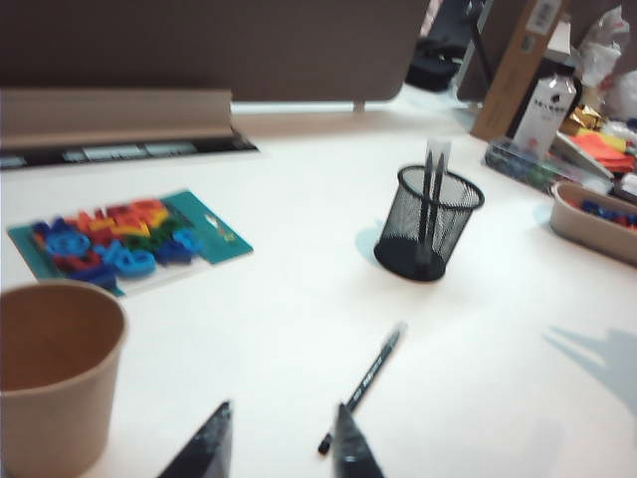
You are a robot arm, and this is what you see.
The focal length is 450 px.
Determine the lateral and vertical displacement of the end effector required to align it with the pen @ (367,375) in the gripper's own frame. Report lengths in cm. right 3.9 cm, down 18.6 cm
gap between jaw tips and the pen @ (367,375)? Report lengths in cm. ~27.2 cm
